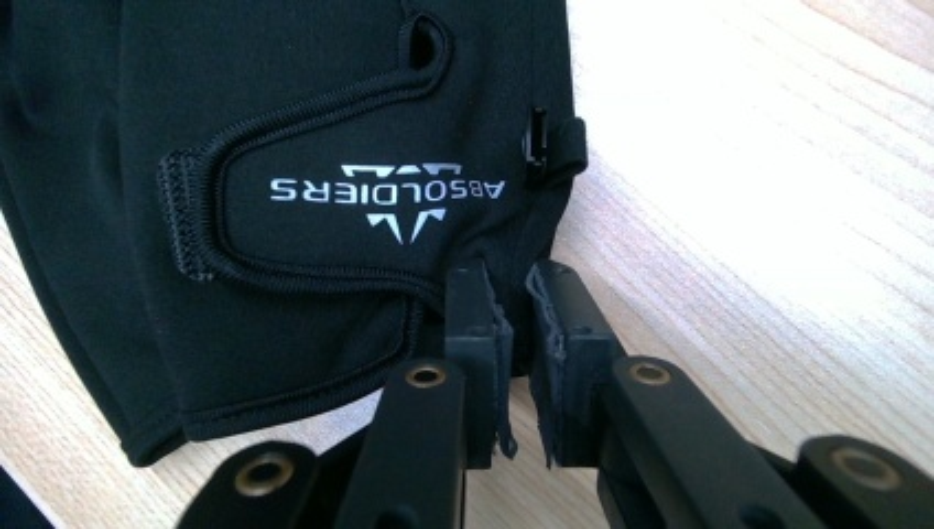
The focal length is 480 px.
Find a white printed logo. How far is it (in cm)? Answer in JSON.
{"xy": [430, 184], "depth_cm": 8.3}
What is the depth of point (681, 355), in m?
0.112
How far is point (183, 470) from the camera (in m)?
0.113
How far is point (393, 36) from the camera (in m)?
0.082
